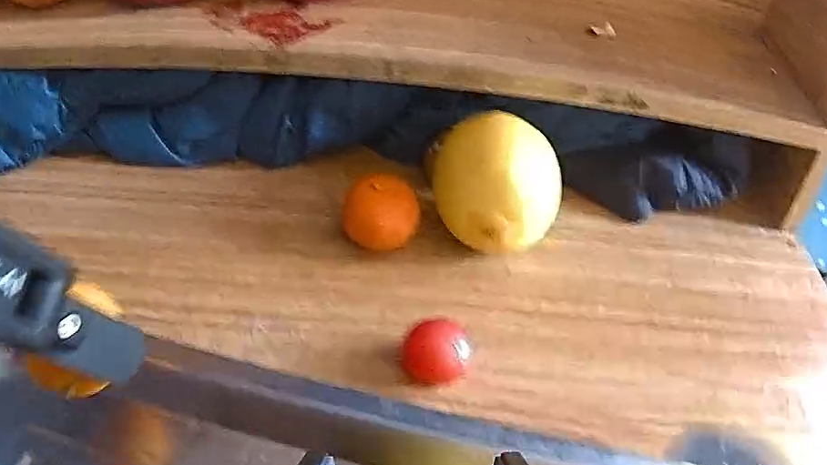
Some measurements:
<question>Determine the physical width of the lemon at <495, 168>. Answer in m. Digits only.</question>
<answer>0.053</answer>
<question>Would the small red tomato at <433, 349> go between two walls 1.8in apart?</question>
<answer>yes</answer>
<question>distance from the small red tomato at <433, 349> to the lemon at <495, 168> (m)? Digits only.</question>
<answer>0.080</answer>
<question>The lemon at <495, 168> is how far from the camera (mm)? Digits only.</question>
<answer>268</answer>
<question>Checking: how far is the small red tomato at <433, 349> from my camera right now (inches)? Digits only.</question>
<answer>9.4</answer>
